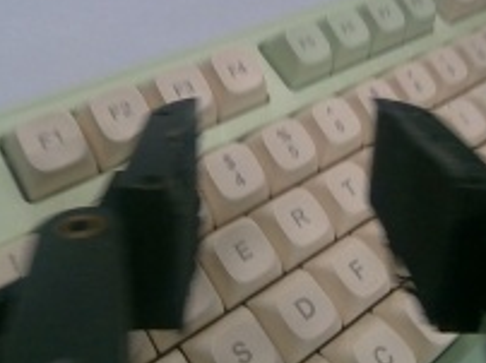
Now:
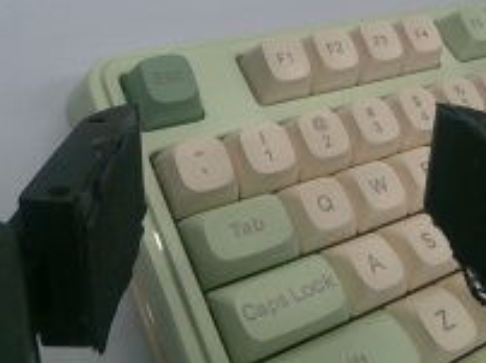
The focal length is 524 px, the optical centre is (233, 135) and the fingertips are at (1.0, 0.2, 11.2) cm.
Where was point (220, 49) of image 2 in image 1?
out of view
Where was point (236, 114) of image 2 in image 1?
out of view
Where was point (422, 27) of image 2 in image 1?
[238, 60]
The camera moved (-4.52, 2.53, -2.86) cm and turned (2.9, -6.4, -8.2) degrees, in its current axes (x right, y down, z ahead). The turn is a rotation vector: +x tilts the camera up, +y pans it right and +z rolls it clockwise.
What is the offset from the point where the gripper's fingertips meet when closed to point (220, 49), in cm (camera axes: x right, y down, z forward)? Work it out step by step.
Match in image 1: out of view, so can't triangulate
Depth ≈ 16.5 cm
Right of the camera = (x − centre x) × depth ÷ focal length = (220 − 233) × 16.5 ÷ 524 = -0.4 cm
Down from the camera = (y − centre y) × depth ÷ focal length = (49 − 135) × 16.5 ÷ 524 = -2.7 cm
Offset = (right, down, depth) − fingertips = (-0.4, -2.7, 16.5) − (1.0, 0.2, 11.2) = (-1.4, -2.9, 5.3) cm
Is that point where the fingertips would close? no
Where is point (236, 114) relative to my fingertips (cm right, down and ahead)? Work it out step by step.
Match in image 1: out of view, so can't triangulate
Depth ≈ 15.3 cm
Right of the camera = (x − centre x) × depth ÷ focal length = (236 − 233) × 15.3 ÷ 524 = 0.1 cm
Down from the camera = (y − centre y) × depth ÷ focal length = (114 − 135) × 15.3 ÷ 524 = -0.6 cm
Offset = (right, down, depth) − fingertips = (0.1, -0.6, 15.3) − (1.0, 0.2, 11.2) = (-0.9, -0.8, 4.1) cm
Is that point where the fingertips would close? no
